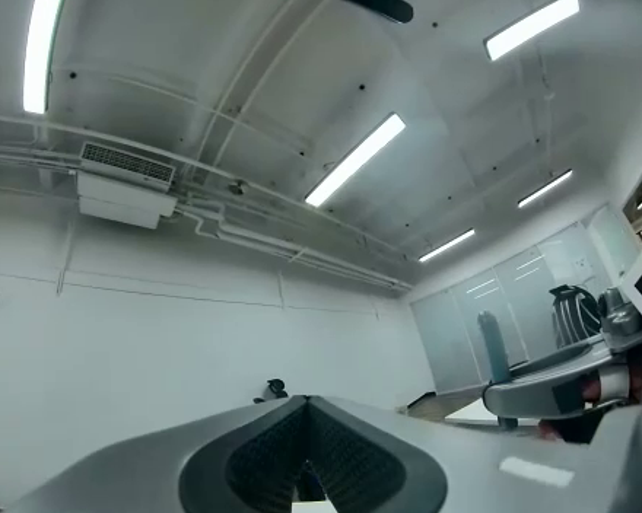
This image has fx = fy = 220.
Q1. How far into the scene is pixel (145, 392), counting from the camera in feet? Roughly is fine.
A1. 11 ft

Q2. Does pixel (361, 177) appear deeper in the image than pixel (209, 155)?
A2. yes

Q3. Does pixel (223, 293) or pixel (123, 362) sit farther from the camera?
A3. pixel (223, 293)

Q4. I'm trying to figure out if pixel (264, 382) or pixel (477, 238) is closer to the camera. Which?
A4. pixel (264, 382)

